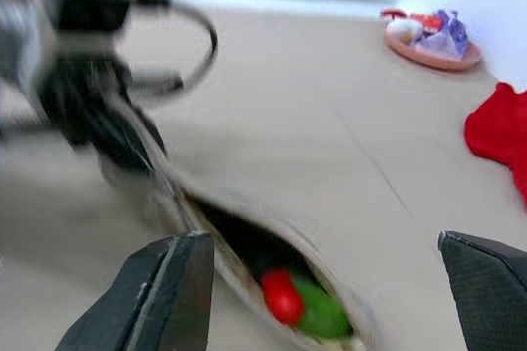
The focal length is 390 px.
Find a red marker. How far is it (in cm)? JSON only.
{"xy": [281, 297], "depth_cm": 23.8}
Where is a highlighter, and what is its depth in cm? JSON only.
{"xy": [320, 315], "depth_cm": 23.6}
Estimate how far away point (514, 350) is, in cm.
7.1
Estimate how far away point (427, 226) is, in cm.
38.2
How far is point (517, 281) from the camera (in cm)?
7.1
